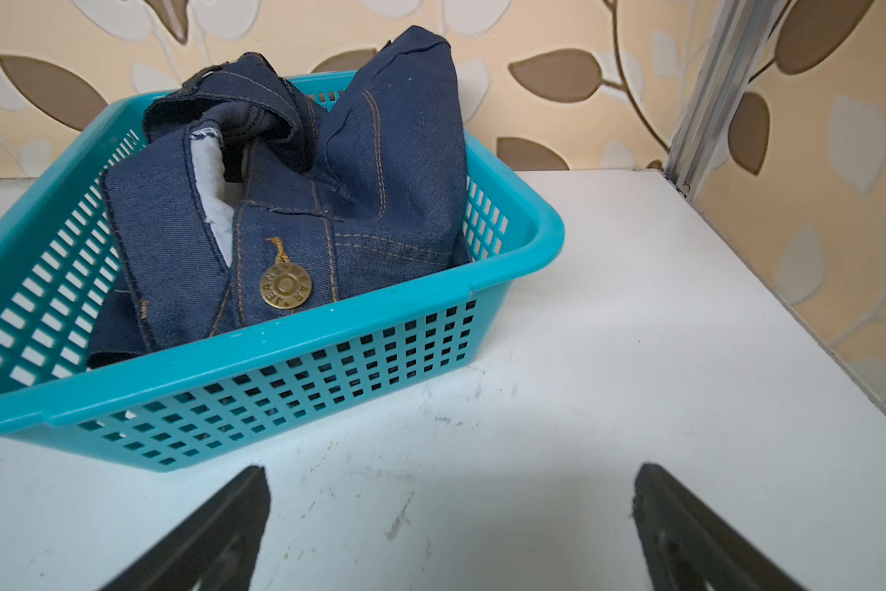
From the camera's view, which side of the gripper, left or right, is the same side the brass button at pixel <286, 286> is on? -> left
Looking at a transparency of this image from the side where it reads correctly, is the turquoise perforated basket at pixel <172, 408> to the right or left? -> left
